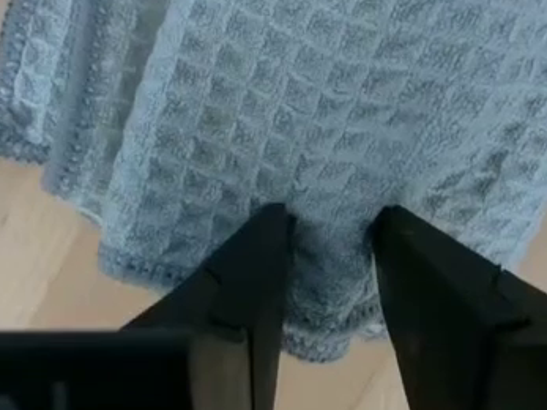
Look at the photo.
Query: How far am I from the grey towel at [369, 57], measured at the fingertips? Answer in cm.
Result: 3.9
